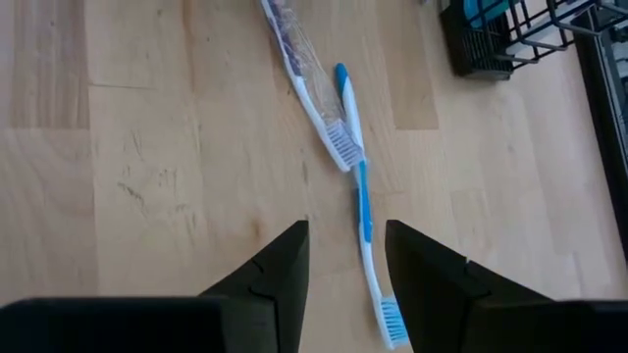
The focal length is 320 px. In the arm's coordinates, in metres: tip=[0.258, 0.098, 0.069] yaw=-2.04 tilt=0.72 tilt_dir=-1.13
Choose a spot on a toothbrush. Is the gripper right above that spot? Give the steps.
Toothbrush: at (389, 318)
Where the gripper would land: (265, 234)
Error right in the picture ≈ 0.088 m
Error up in the picture ≈ -0.054 m
Picture right, in the arm's axes = (cos(yaw), sin(yaw)) = (cos(-2.04), sin(-2.04)) = (-0.452, -0.892)
Picture up, in the arm's axes = (-sin(yaw), cos(yaw)) = (0.892, -0.452)
Move = error right * picture right + error up * picture up = 0.088 * (-0.452, -0.892) + (-0.054) * (0.892, -0.452) = (-0.088, -0.054) m
Goal = tip + move = (0.258, 0.098) + (-0.088, -0.054) = (0.170, 0.044) m
Distance to move = sqrt((-0.088)^2 + (-0.054)^2) = 0.103 m
Lined up (within 0.02 m)? 0.103 >= 0.02, so no
